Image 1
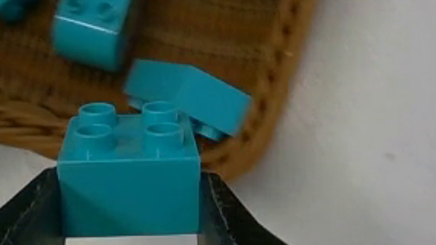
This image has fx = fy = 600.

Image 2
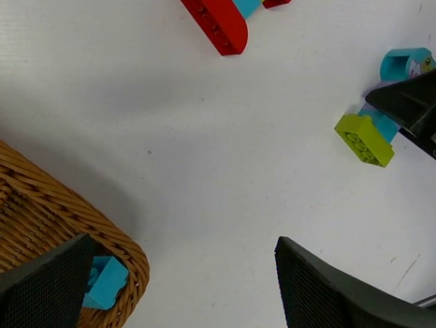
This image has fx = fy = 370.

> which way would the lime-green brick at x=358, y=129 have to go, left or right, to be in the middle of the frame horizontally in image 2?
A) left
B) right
A) left
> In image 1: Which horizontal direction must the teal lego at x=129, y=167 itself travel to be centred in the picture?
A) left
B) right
B) right
